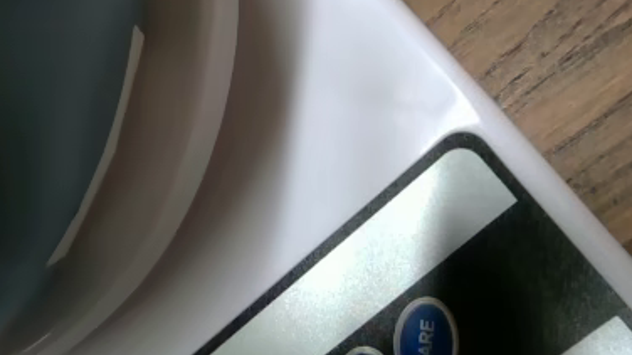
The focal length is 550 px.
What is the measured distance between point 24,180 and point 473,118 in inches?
2.57

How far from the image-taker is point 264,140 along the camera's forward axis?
3.93 inches

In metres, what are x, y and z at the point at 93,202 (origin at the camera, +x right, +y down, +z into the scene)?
(-0.034, 0.004, 0.085)

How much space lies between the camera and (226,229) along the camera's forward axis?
10.1cm

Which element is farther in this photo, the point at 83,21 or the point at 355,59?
the point at 355,59

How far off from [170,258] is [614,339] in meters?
0.079

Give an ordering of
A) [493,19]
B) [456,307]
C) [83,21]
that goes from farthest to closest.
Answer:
[493,19] > [456,307] > [83,21]

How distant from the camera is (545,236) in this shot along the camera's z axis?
0.282ft

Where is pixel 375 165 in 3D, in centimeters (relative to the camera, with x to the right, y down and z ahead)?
(1.0, -0.2, 9.4)

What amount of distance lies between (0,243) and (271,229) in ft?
0.146

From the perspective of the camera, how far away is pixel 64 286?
9.3 centimetres

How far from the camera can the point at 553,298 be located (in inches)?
3.36

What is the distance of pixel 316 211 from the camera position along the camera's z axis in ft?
0.316

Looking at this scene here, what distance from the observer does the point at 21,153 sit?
0.063 m

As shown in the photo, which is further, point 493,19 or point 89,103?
point 493,19

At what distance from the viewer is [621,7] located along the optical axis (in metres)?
0.103

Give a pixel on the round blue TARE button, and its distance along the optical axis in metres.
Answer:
(426,344), 0.091 metres

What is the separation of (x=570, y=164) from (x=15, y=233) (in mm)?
93
